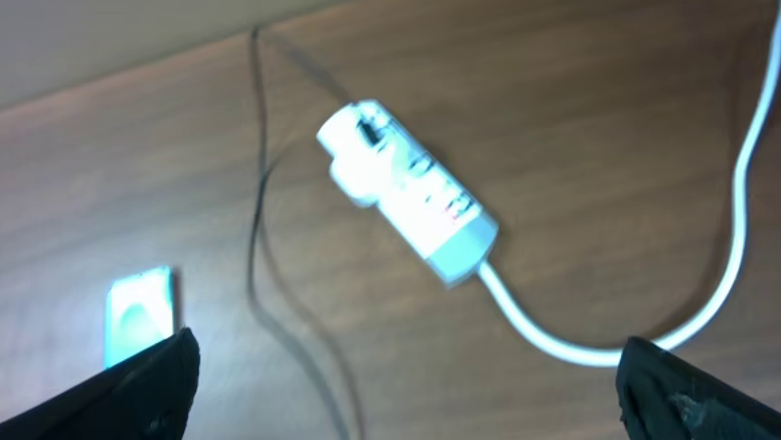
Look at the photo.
The scene depth at the phone is 413 mm.
Seen from the wrist camera, the phone is offset from the fingertips by 256 mm to the left.
